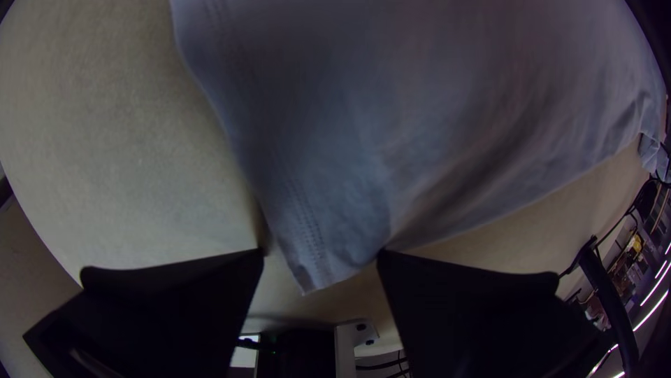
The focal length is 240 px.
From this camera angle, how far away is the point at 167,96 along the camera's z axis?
0.233ft

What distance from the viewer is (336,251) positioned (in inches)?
4.03

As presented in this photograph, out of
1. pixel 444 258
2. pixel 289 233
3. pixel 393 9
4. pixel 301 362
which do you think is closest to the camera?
pixel 393 9

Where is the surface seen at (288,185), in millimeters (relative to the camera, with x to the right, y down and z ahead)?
(-12, -2, 87)

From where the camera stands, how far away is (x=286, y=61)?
64 mm

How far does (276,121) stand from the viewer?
74 mm

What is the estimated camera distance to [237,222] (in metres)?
0.102

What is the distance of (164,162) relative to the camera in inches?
3.36

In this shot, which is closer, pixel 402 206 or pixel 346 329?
pixel 402 206

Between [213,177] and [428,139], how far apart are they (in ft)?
0.270

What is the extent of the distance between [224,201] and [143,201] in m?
0.046

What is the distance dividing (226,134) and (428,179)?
0.252 ft

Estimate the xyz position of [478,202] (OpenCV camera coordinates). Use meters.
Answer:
(0.075, 0.005, 0.097)

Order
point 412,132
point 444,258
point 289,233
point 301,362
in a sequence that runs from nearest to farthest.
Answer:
1. point 412,132
2. point 289,233
3. point 444,258
4. point 301,362

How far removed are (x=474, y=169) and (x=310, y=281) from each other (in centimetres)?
9.1

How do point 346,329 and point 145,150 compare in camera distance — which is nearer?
point 145,150

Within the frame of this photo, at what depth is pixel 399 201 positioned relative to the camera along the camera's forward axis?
0.093 m

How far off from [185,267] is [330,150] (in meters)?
0.060

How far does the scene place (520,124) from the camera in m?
0.076

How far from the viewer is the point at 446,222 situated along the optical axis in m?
0.101

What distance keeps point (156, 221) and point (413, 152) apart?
0.399 feet

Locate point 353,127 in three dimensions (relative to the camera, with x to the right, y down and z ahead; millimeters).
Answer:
(11, -21, 77)

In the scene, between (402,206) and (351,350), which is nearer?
(402,206)
